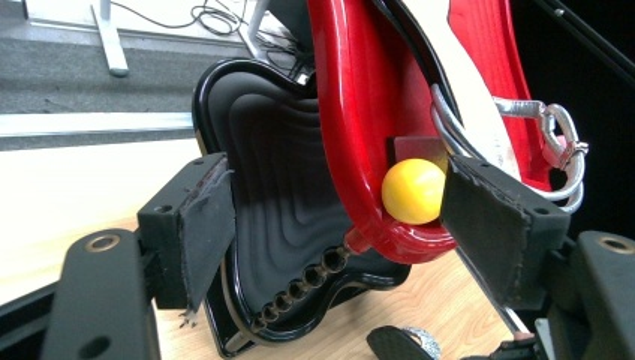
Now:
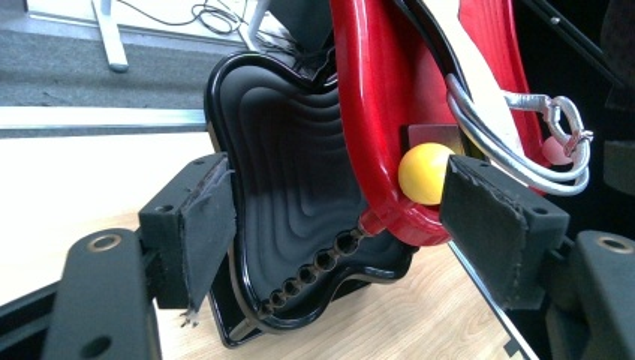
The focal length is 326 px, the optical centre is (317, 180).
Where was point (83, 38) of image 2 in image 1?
[83, 43]
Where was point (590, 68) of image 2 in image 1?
[597, 60]
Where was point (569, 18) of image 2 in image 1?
[575, 10]
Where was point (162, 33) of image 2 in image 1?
[162, 36]
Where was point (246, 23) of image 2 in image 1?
[246, 23]
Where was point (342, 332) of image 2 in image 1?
[341, 339]
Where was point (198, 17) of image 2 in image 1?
[198, 18]
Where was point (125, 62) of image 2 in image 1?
[125, 66]
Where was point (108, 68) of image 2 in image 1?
[109, 73]
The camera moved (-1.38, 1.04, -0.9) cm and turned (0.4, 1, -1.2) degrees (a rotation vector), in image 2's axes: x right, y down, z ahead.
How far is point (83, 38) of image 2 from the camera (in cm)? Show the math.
In image 1: (83, 43)
Lens distortion: small
Without the rotation = (83, 43) rotated by (-0.4, -1, 1.2) degrees = (78, 39)
Shift in x = 78 - 83 = -5 px, too small to triangulate
Depth by eye ≈ 135.7 cm
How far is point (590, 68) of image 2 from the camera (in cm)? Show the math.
In image 1: (597, 60)
Lens distortion: small
Without the rotation = (597, 60) rotated by (-0.4, -1, 1.2) degrees = (589, 70)
Shift in y = 70 - 68 = 2 px, too small to triangulate
Depth by eye ≈ 98.0 cm
